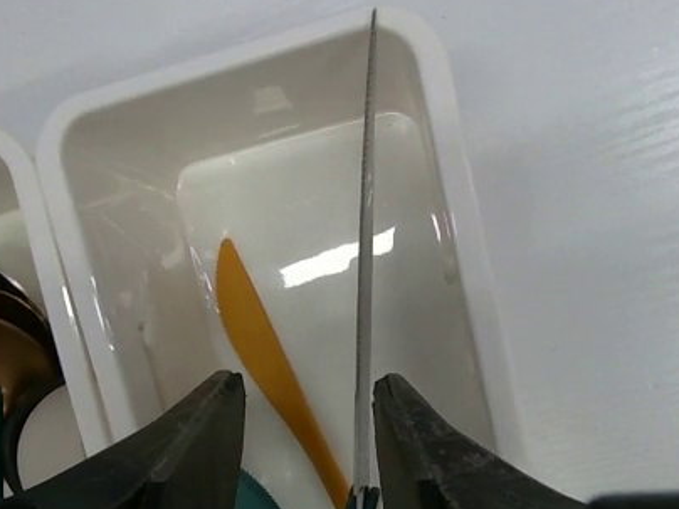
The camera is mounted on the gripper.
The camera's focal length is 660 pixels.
Of the point at column 516, row 177 and the point at column 268, row 54, the one nearer the lens is the point at column 268, row 54.
In this image, the depth of the point at column 237, row 153 is roughly 20.9 cm.
The camera depth at the point at column 284, row 10 is 20.7 cm.
Depth-wise, the point at column 457, row 368 exceeds the point at column 486, row 469 by 11.5 cm.
The Euclidean distance from the point at column 284, row 10 to the point at column 268, row 54 measures 6.8 cm.
